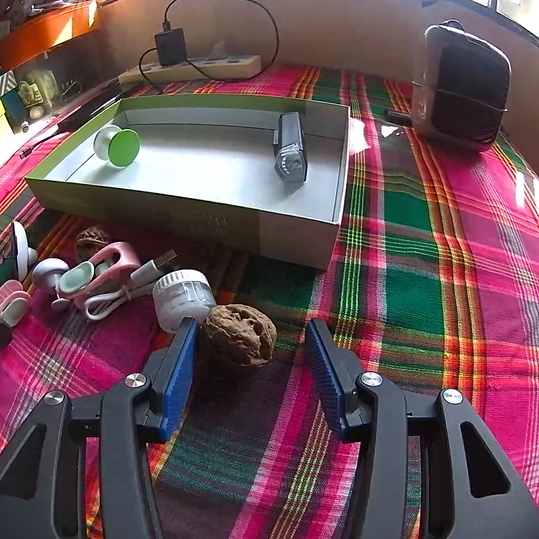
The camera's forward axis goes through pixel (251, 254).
Give me the signed offset of the power strip from the camera along each of the axes x right, y down, z forward, in centimeters.
Answer: (-1.9, -28.4, 36.3)
Assuming the axes x right, y down, z forward, what is the location of the walnut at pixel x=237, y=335 in centimeters relative to the camera?
Answer: (-0.5, 3.0, 10.2)
Find the white-capped jar in the camera frame (x right, y down, z forward) and report its coordinates in centimeters.
Answer: (-2.9, 1.7, 11.7)
